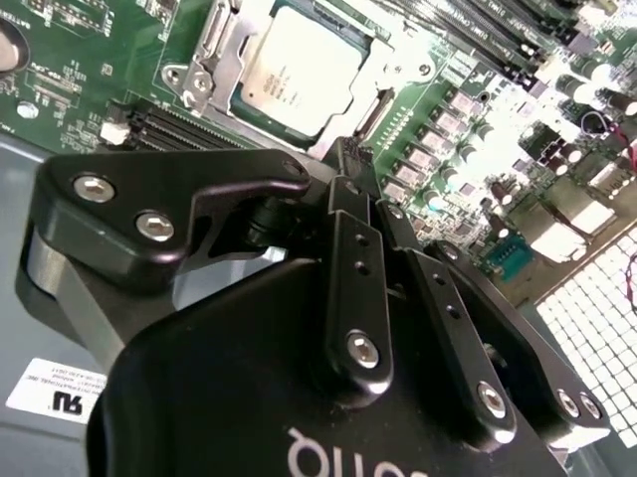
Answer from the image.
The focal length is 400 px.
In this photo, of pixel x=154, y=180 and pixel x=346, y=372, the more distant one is pixel x=154, y=180.
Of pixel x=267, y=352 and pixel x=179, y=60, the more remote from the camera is pixel x=179, y=60.
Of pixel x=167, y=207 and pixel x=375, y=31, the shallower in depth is pixel x=167, y=207.
